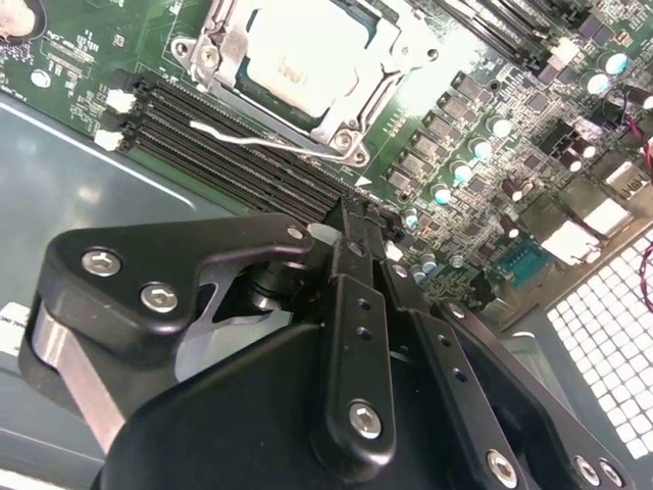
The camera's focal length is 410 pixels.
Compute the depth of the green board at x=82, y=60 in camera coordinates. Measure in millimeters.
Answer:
181 mm.
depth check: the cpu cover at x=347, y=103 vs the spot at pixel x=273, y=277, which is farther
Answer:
The cpu cover at x=347, y=103.
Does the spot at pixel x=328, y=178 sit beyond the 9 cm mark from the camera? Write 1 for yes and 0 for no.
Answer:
1
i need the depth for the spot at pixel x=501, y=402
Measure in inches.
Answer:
3.8 in.
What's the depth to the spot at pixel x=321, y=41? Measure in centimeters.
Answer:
16.5 cm.
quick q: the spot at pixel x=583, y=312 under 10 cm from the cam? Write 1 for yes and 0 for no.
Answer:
0
